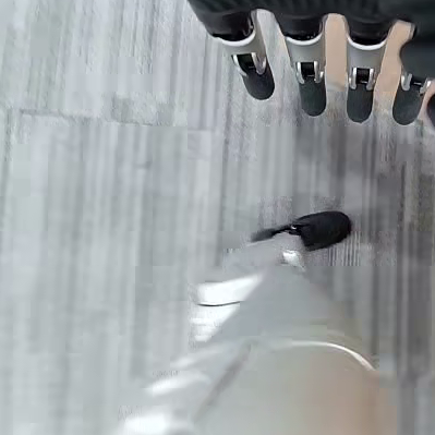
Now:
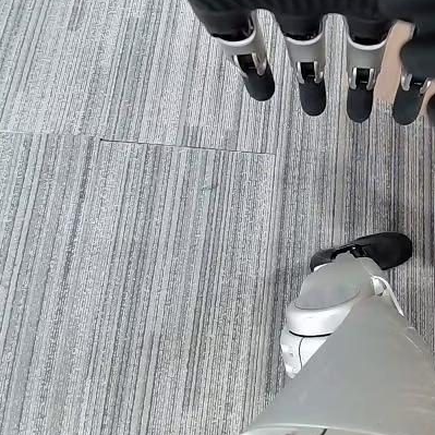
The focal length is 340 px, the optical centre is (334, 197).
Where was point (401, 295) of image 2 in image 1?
[338, 272]
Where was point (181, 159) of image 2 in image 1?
[111, 135]
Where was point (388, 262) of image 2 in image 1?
[325, 240]
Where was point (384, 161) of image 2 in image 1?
[328, 141]
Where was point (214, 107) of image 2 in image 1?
[145, 76]
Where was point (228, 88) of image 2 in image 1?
[160, 55]
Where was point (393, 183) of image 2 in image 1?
[335, 163]
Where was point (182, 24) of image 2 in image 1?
out of view
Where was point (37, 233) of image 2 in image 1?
out of view
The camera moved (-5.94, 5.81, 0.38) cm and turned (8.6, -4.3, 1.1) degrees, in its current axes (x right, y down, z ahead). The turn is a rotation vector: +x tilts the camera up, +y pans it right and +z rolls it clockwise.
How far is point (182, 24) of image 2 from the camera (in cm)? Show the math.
Same point in image 1: out of view, so can't triangulate
Depth ≈ 66.1 cm
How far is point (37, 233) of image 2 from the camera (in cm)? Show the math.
Same point in image 1: out of view, so can't triangulate
Depth ≈ 56.6 cm
